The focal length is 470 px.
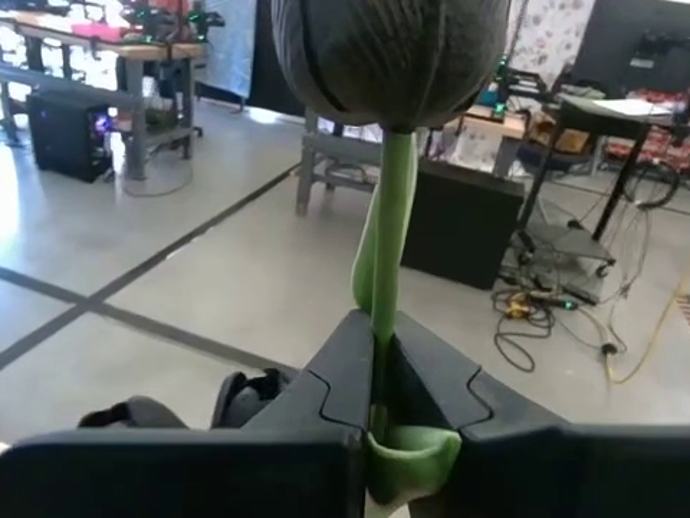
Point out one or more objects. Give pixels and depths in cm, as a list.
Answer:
- dark-budded flower (385,58): 7.9 cm

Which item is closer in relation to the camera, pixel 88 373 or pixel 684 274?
pixel 88 373

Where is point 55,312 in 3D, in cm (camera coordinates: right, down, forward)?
(-117.5, 21.8, 186.9)

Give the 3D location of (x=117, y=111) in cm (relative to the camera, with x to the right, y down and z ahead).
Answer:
(-145.9, -94.4, 294.6)

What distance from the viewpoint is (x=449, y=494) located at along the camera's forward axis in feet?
0.211

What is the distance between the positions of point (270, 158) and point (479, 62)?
3.863 m

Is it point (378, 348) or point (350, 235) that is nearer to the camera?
point (378, 348)

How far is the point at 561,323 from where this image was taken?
2.333 meters

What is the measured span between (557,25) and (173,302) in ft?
10.100

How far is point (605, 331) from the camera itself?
232.5 cm

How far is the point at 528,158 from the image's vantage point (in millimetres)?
2732

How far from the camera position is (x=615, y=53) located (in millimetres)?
2386

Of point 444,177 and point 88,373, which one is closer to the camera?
point 88,373

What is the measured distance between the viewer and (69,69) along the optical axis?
10.083ft

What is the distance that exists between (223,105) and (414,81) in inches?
206.56

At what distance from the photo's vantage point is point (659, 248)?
3309 millimetres

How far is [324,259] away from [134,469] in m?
2.515

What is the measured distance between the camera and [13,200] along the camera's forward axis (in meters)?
2.611
